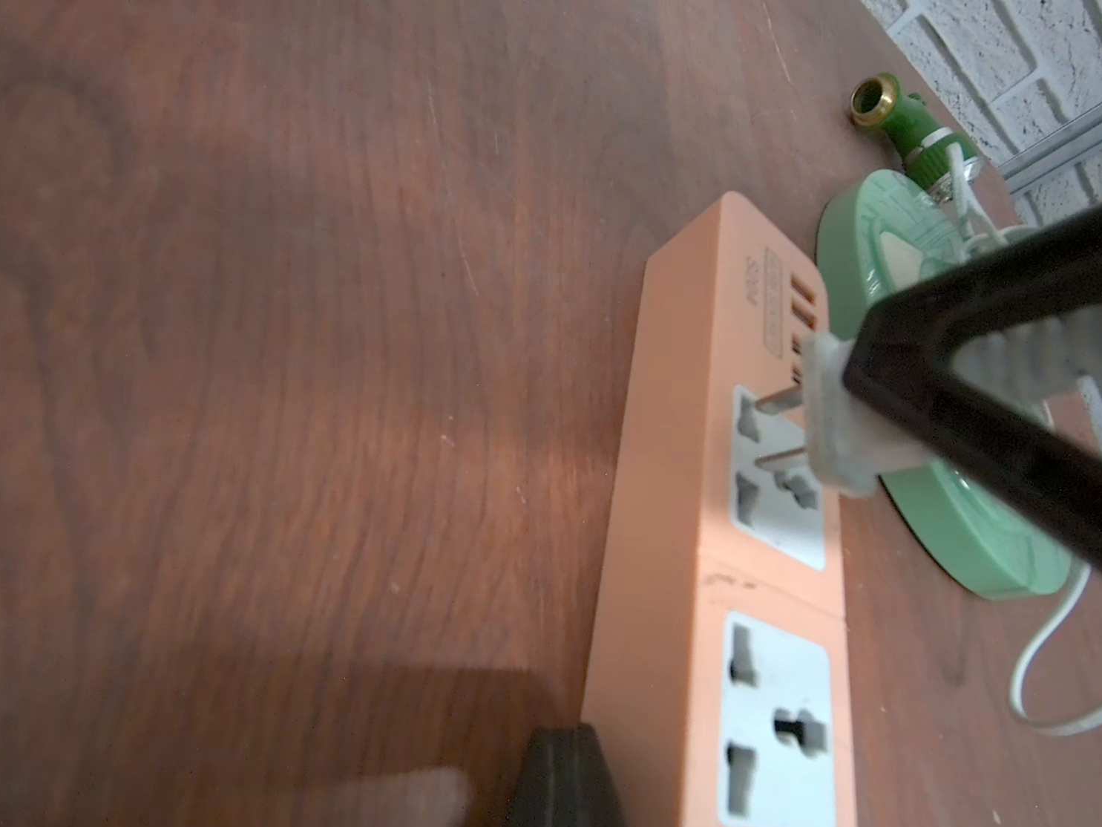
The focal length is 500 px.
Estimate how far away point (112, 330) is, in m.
0.076
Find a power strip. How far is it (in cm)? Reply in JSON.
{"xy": [717, 672], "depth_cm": 8.6}
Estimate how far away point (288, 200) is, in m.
0.096
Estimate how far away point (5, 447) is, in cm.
6.6
